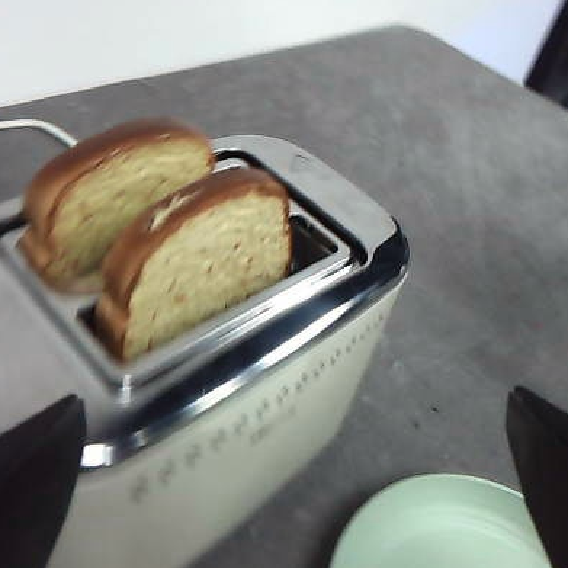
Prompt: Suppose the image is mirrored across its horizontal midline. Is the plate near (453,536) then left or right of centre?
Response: right

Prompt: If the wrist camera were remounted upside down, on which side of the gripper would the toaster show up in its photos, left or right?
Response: right

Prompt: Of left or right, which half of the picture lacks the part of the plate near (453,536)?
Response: left

